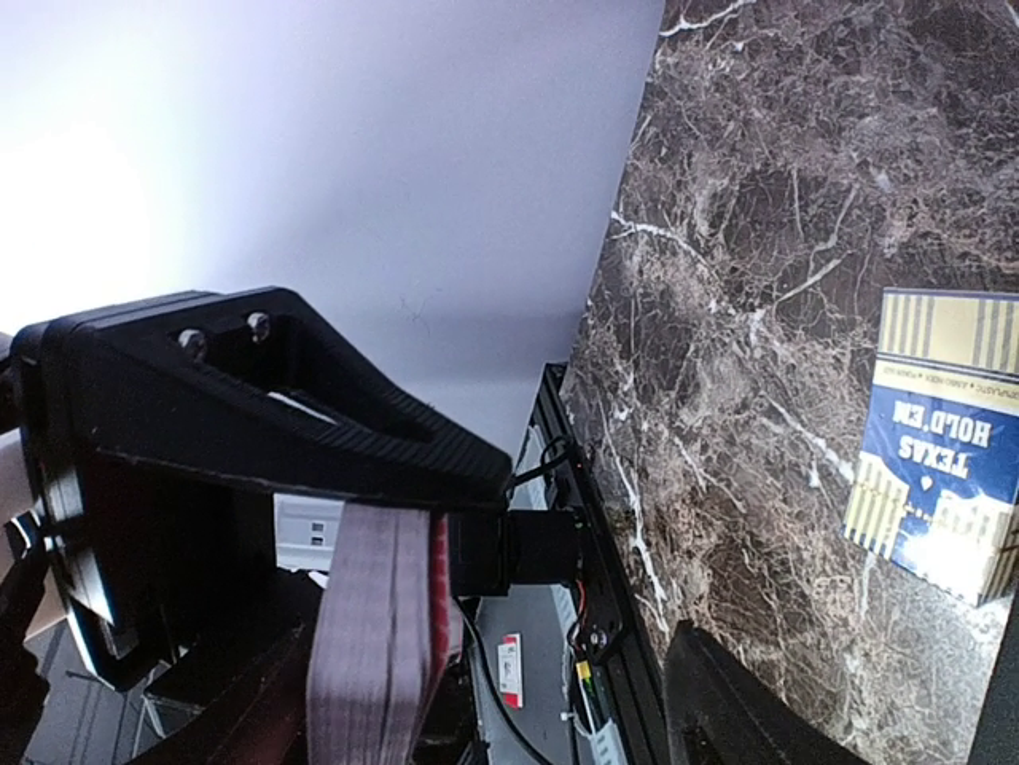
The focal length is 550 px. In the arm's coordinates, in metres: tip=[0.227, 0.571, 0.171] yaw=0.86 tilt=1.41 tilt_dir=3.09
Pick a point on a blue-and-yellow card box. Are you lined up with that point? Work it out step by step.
Blue-and-yellow card box: at (935, 486)
Spot straight below the gripper: (952, 588)
Error right in the picture ≈ 0.012 m (as if seen from straight overhead; perspective puts the point's pixel left of the landing spot)
Error up in the picture ≈ 0.034 m
Picture right, in the arm's axes = (cos(yaw), sin(yaw)) = (cos(0.86), sin(0.86)) = (0.652, 0.758)
Picture up, in the arm's axes = (-sin(yaw), cos(yaw)) = (-0.758, 0.652)
Move = error right × picture right + error up × picture up = 0.012 × (0.652, 0.758) + 0.034 × (-0.758, 0.652) = (-0.018, 0.031) m
Target = tip + move = (0.227, 0.571) + (-0.018, 0.031) = (0.209, 0.602) m
Distance to move = √((-0.018)² + 0.031²) = 0.036 m
Lined up (within 0.02 m)? 0.036 ≥ 0.02, so no
